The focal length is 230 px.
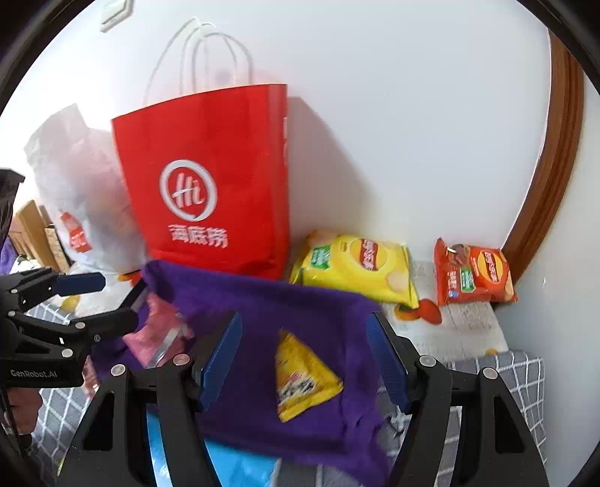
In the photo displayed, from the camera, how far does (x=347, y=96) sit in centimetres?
25.1

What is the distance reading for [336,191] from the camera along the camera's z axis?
346 millimetres

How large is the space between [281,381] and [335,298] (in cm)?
13.2

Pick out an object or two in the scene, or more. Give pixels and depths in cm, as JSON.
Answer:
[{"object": "small yellow snack packet", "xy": [300, 378], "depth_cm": 19.3}, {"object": "orange-red chip bag", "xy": [473, 277], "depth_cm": 31.7}, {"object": "large yellow chip bag", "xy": [356, 270], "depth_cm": 32.2}]

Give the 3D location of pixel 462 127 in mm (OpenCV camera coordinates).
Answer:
(235, -191, 246)

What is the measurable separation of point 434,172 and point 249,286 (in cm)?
32.5

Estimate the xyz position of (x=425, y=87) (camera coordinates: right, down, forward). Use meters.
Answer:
(0.165, -0.229, 0.221)

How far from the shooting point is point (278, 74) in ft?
0.77

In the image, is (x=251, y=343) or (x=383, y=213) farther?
(x=383, y=213)

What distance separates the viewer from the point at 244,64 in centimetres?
22.5

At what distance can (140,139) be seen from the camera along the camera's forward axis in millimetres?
203

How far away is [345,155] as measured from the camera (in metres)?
0.31

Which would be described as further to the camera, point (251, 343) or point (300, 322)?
point (300, 322)

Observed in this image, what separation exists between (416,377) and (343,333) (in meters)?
0.21

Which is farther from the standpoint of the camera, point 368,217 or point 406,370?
point 368,217

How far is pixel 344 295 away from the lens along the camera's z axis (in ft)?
0.96

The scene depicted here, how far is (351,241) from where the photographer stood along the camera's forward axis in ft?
1.17

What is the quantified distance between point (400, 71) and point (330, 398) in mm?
404
